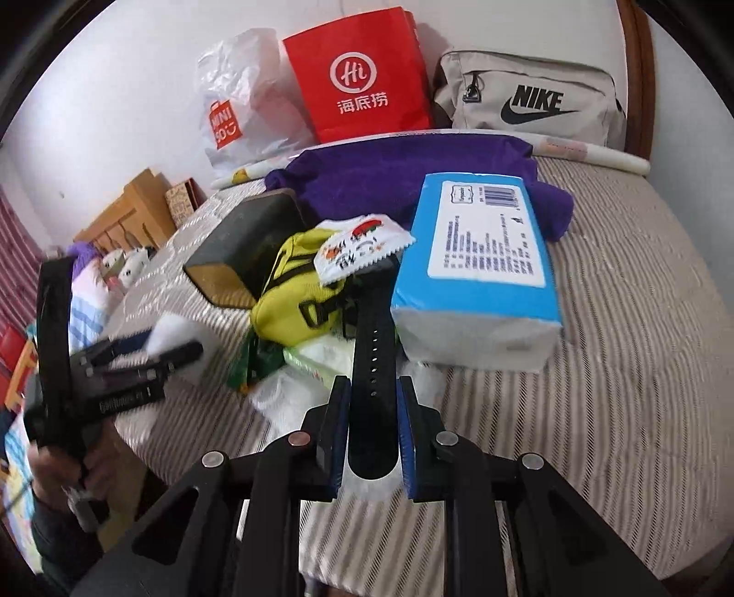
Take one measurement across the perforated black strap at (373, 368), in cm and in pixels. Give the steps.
Physical span ≈ 2.0 cm
Edge pixels: (352, 368), (396, 368)
Span in pixels = 396 − 352 = 44 px
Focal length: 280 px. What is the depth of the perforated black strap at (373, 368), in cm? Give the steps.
Depth = focal length × physical span / span in pixels = 280 × 2.0 / 44 = 12.7 cm
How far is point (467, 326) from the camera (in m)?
0.14
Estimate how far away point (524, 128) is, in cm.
33.5
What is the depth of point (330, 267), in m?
0.18
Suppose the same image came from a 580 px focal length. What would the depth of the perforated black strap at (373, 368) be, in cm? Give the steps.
Depth = focal length × physical span / span in pixels = 580 × 2.0 / 44 = 26.4 cm
